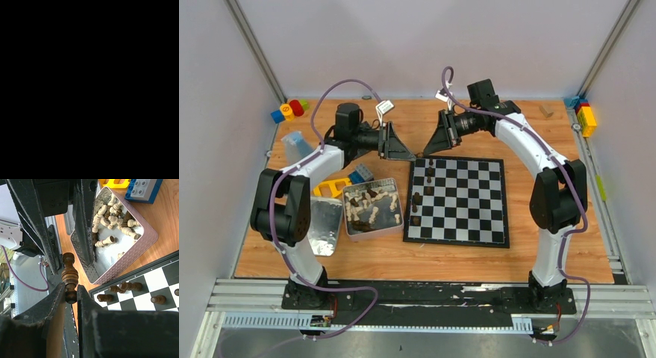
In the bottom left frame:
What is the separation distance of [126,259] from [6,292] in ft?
2.876

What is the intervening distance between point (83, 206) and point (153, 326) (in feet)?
0.464

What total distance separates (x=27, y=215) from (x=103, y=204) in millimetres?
315

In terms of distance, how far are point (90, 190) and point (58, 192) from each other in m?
0.042

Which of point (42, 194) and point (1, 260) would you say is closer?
point (42, 194)

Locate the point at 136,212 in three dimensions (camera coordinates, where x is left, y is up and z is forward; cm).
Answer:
(-9.9, 11.7, 34.2)

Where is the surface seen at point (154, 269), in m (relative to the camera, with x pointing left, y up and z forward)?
(-0.117, -0.001, 0.299)

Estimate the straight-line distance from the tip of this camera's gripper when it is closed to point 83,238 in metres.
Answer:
0.055

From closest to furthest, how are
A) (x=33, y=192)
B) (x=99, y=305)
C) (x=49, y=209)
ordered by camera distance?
1. (x=99, y=305)
2. (x=33, y=192)
3. (x=49, y=209)

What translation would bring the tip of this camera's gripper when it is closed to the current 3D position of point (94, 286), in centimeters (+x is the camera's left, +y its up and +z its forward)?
(-3.1, -3.1, 28.6)

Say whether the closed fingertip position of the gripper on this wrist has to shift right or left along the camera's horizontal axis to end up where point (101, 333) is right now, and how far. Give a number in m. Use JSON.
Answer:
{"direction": "right", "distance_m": 0.019}

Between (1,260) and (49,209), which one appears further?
(1,260)

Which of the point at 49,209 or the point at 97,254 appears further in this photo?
the point at 97,254

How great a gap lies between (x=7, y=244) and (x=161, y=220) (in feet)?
1.389

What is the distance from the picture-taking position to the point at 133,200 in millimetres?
355

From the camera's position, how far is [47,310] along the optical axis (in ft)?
0.273

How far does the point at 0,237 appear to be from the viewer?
440 mm

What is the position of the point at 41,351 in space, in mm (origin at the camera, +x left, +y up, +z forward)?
(19, -32, 60)

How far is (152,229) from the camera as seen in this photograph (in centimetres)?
31.9

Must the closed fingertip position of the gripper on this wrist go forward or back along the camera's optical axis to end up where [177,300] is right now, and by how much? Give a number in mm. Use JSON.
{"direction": "forward", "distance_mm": 118}

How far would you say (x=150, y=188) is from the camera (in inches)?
12.31

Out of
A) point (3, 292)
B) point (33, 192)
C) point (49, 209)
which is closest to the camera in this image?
point (33, 192)

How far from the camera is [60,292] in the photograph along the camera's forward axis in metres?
0.115

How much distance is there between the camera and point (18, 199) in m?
0.131

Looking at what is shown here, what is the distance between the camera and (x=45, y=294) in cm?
62.5

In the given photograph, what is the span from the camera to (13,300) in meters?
0.897

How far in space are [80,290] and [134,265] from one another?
10.09 inches
